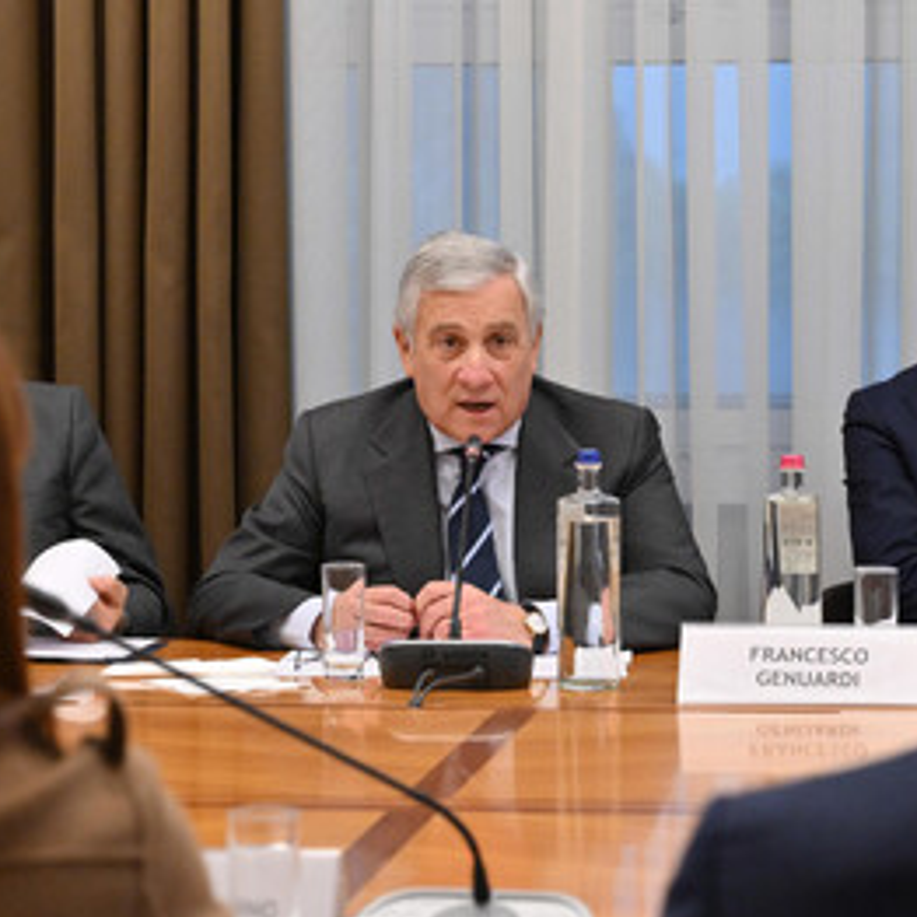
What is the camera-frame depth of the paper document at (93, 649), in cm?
318.4
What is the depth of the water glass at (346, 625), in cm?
303.3
